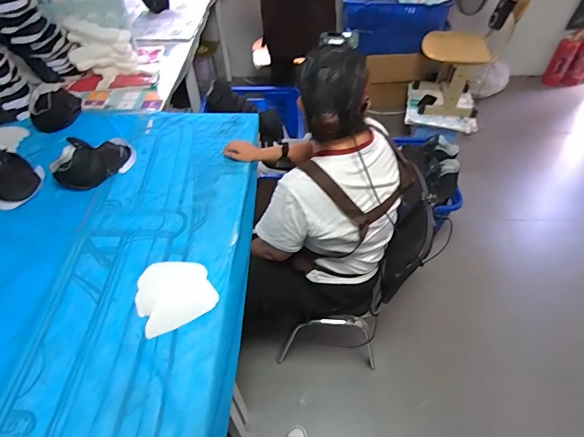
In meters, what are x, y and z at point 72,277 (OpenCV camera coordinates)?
(-0.625, 0.168, 1.101)

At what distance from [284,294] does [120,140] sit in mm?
833

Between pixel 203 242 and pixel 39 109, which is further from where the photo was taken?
pixel 39 109

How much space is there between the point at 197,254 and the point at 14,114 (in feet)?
3.502

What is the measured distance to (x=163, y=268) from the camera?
1098 mm

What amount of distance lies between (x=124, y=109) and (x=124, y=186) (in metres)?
0.467

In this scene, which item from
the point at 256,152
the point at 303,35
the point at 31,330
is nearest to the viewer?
the point at 31,330

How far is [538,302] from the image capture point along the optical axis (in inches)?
75.22

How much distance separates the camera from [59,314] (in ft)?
3.401

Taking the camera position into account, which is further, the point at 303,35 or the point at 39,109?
the point at 303,35

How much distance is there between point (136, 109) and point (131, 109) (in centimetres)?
2.0

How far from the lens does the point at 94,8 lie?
1684 millimetres

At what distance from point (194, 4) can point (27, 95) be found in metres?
1.210

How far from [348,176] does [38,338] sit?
902mm

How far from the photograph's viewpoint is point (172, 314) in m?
1.011

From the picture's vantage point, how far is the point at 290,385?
1587 mm

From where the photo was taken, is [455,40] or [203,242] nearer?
[203,242]

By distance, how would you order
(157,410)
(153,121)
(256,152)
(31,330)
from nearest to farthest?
(157,410) < (31,330) < (256,152) < (153,121)

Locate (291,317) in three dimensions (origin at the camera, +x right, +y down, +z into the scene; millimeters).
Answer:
(-3, 360, 1404)

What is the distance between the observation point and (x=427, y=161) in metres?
1.793

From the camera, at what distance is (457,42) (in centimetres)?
230.1

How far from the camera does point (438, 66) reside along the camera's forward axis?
8.221 feet

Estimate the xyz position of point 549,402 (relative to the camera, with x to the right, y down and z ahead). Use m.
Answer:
(1.112, 0.794, 1.669)
